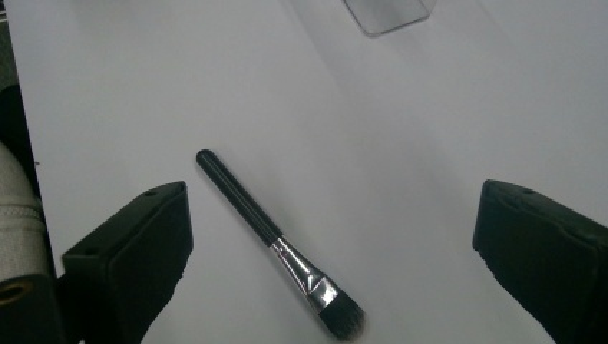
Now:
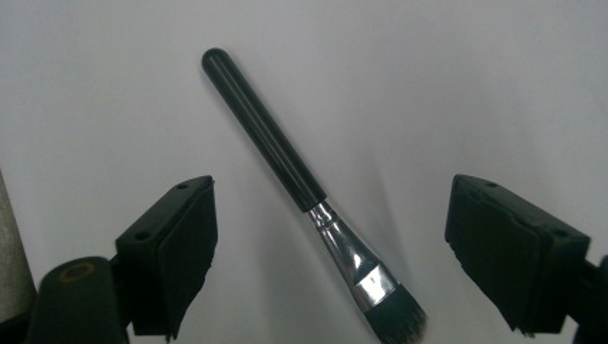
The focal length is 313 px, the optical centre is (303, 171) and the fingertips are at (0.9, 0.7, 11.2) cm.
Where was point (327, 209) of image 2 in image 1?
[284, 242]
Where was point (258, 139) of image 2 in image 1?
[236, 203]
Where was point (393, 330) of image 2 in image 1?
[340, 324]
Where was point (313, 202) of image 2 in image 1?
[274, 238]
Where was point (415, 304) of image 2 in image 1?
[354, 304]
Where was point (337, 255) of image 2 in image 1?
[295, 274]
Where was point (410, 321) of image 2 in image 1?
[351, 316]
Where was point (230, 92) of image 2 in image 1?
[215, 175]
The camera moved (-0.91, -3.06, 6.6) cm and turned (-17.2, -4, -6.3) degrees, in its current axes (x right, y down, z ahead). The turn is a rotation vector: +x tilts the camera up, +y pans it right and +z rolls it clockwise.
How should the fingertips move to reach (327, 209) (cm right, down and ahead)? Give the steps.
Same point in image 1: (284, 242)
Lens distortion: small
Corrected for the turn = (284, 242) rotated by (17.2, 4, 6.3) degrees = (304, 146)
Disparity in y = 146 - 209 = -63 px
Pixels from centre = 146 - 171 = -25 px
Depth = (focal length × move down - pixels from centre × move ahead) / disparity = (313 × (-3.06) - (-25) × 6.6) / (-63) = (-957.78 - (-165)) / (-63) = -792.78 / (-63) = 12.6 cm
Right of the camera = (x - centre x) × depth / focal length = (327 - 303) × 12.6 / 313 = 1.0 cm
Down from the camera = (y - centre y) × depth / focal length = (209 - 171) × 12.6 / 313 = 1.5 cm
From the fingertips = (right, down, depth) - fingertips = (1.0, 1.5, 12.6) - (0.9, 0.7, 11.2) = (0.1, 0.8, 1.4) cm
Would closing now pinch that exact spot? maybe
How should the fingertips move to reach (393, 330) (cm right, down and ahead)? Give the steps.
Same point in image 1: (340, 324)
Lens distortion: small
Corrected for the turn = (340, 324) rotated by (17.2, 4, 6.3) degrees = (347, 225)
Disparity in y = 225 - 330 = -105 px
Pixels from centre = 225 - 171 = 54 px
Depth = (focal length × move down - pixels from centre × move ahead) / disparity = (313 × (-3.06) - 54 × 6.6) / (-105) = (-957.78 - 356.4) / (-105) = -1314.18 / (-105) = 12.5 cm
Right of the camera = (x - centre x) × depth / focal length = (393 - 303) × 12.5 / 313 = 3.6 cm
Down from the camera = (y - centre y) × depth / focal length = (330 - 171) × 12.5 / 313 = 6.3 cm
From the fingertips = (right, down, depth) - fingertips = (3.6, 6.3, 12.5) - (0.9, 0.7, 11.2) = (2.7, 5.6, 1.3) cm
Would closing now pinch that exact spot? no
